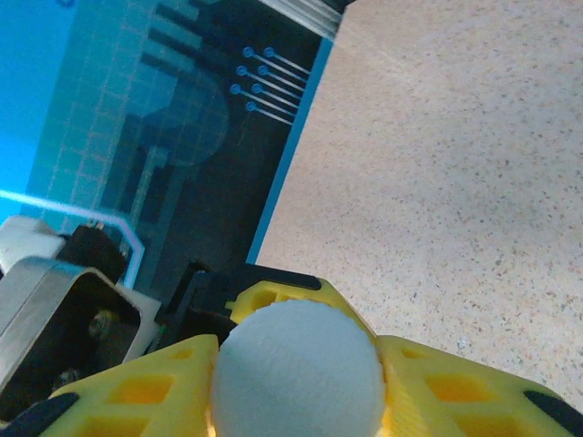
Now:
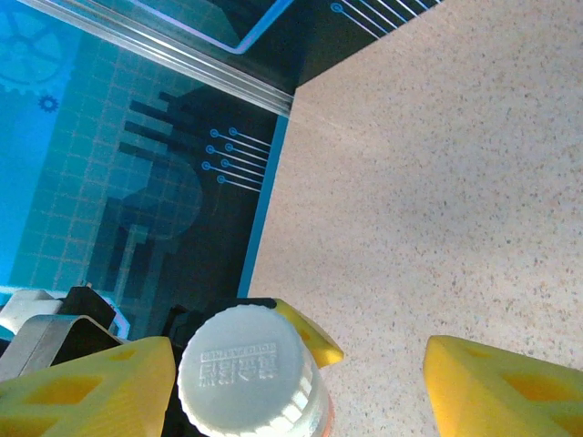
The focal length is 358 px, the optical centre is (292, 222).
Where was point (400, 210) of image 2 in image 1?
[447, 165]
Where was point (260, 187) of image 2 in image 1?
[292, 119]
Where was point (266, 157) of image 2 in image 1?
[303, 85]
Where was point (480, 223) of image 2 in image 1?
[550, 194]
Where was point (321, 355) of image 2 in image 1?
hidden
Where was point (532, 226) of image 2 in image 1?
out of view
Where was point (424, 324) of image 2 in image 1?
[452, 303]
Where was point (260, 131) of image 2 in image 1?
[299, 55]
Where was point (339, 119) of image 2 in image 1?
[391, 46]
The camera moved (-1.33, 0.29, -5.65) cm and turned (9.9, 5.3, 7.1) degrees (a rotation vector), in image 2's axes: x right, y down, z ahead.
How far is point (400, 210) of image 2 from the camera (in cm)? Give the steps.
Match in image 1: (447, 165)
Lens distortion: small
Without the rotation = (447, 165) rotated by (-9.9, -5.3, -7.1) degrees = (403, 212)
Disparity in x = 403 − 400 = 3 px, too small to triangulate
Estimated depth ≈ 42.4 cm
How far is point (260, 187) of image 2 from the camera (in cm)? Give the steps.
Match in image 1: (292, 119)
Lens distortion: small
Without the rotation = (292, 119) rotated by (-9.9, -5.3, -7.1) degrees = (251, 186)
Disparity in x = 251 − 260 = -9 px, too small to triangulate
Estimated depth ≈ 82.5 cm
